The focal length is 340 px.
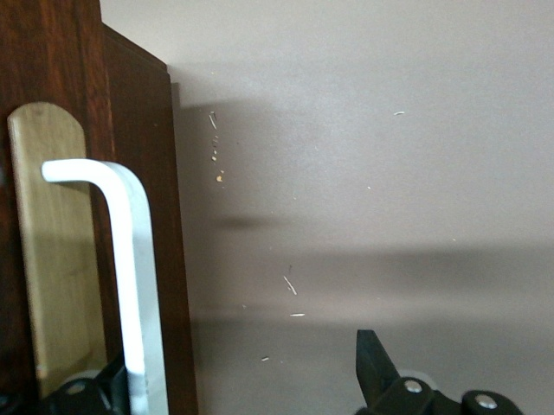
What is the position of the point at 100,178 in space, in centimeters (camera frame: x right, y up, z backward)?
(-6.1, 1.1, -11.4)

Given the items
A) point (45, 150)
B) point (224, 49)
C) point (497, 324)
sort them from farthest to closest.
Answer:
point (224, 49), point (497, 324), point (45, 150)

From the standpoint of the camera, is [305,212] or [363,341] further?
[305,212]

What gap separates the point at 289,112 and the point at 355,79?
2.04 inches

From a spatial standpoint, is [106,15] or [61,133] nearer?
[61,133]

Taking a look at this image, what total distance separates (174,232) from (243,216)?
0.178 feet

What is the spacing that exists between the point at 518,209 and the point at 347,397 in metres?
0.183

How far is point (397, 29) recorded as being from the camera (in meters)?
0.227

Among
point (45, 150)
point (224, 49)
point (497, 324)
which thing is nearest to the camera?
point (45, 150)

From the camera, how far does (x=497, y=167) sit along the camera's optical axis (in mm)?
221

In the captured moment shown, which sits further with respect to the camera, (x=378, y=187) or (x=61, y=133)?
(x=378, y=187)

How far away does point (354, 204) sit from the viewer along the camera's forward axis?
24.4cm

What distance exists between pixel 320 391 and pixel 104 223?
0.209 metres

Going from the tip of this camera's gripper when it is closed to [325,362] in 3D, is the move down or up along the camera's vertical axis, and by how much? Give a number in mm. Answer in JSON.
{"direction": "down", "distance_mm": 55}

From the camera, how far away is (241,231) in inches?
10.40

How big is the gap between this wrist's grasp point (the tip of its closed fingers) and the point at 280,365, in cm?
12.0

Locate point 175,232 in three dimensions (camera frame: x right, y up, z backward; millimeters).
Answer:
(-81, -16, -260)

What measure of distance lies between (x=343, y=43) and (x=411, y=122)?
0.241 feet

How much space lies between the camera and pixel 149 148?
0.227m

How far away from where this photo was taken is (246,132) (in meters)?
0.256

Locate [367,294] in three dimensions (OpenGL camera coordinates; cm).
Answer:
(6.5, -6.1, -24.7)

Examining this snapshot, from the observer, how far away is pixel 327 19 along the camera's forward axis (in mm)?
236

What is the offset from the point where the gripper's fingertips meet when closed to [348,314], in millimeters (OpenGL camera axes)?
(62, -15, -87)

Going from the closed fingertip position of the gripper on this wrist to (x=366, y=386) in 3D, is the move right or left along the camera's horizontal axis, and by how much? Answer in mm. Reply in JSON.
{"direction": "right", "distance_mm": 44}

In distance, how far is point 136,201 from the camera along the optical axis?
11.5 centimetres

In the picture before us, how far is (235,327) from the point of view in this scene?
27.2cm

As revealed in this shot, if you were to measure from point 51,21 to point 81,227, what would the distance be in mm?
83
